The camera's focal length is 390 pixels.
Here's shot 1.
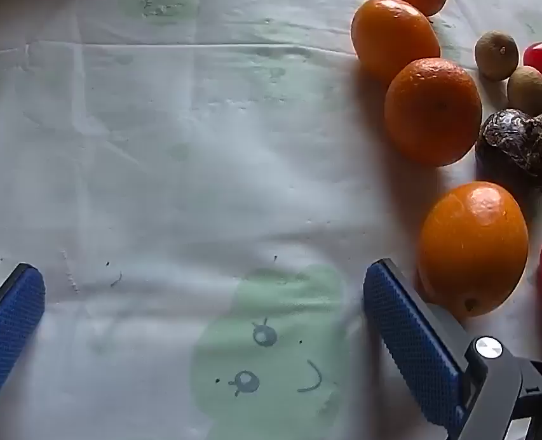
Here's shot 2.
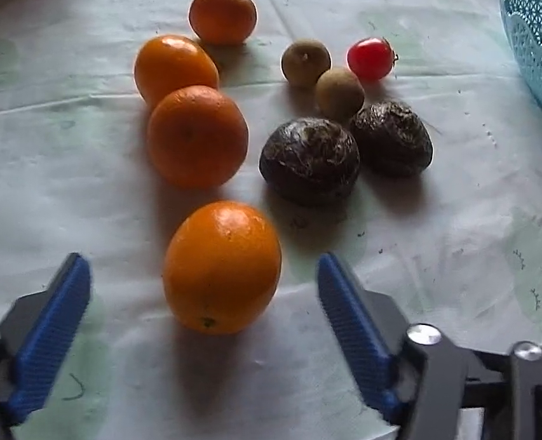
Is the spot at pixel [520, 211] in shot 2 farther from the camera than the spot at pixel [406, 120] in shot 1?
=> yes
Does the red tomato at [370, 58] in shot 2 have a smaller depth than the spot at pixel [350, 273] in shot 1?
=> no
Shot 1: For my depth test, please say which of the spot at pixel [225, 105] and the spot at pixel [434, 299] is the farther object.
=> the spot at pixel [225, 105]
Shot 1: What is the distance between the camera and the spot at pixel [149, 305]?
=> ~109mm
